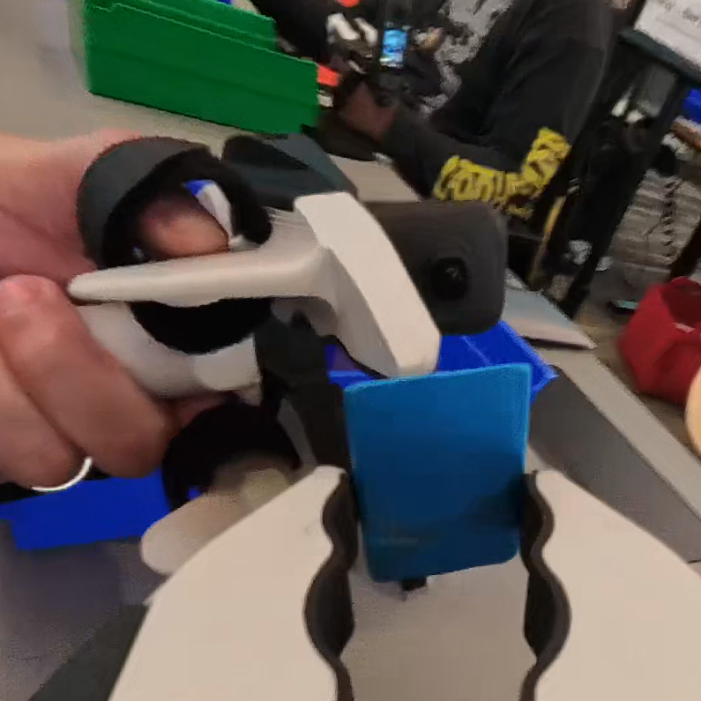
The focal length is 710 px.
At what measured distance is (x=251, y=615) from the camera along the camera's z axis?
0.287ft

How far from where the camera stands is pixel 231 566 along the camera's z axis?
9.8 centimetres

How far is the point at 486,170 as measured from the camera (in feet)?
3.964

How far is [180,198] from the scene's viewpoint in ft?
0.548

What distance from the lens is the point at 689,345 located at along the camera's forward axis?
7.480 ft

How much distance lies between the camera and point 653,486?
0.540 metres

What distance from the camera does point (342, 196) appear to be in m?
0.161

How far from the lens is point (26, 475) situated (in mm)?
190
